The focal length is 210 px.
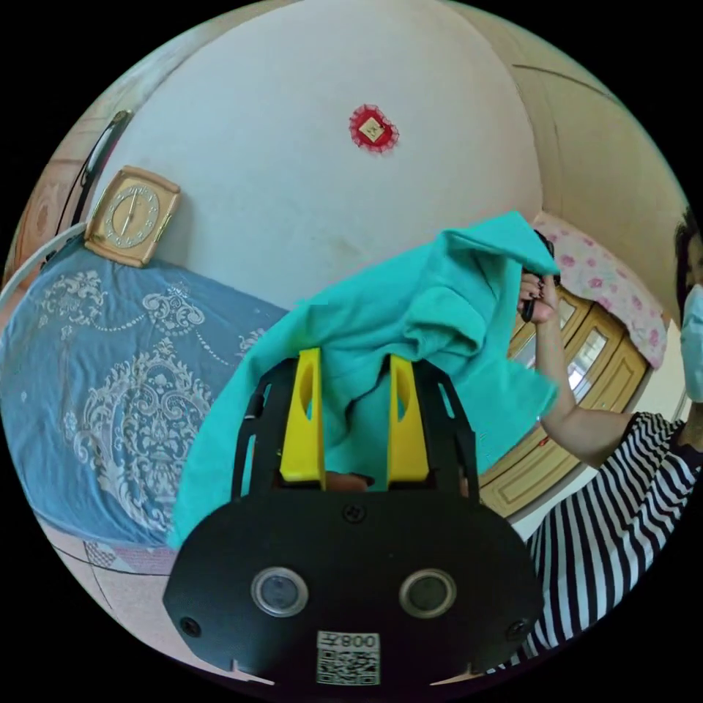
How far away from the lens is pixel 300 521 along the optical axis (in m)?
0.044

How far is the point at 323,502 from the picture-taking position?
49 millimetres

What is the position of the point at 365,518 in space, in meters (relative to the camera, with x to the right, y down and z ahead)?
(0.002, 0.043, 0.046)

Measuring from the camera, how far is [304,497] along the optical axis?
50mm

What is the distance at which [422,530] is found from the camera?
42mm

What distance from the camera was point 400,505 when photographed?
0.048 m

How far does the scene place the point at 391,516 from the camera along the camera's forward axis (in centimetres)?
4.6

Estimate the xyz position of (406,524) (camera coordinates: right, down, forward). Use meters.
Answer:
(0.014, 0.045, 0.043)

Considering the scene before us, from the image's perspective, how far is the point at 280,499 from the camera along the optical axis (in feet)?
0.160

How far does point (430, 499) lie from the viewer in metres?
0.049

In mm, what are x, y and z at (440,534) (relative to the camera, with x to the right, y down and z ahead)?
(23, 48, 40)

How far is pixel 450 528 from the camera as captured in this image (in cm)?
4.2
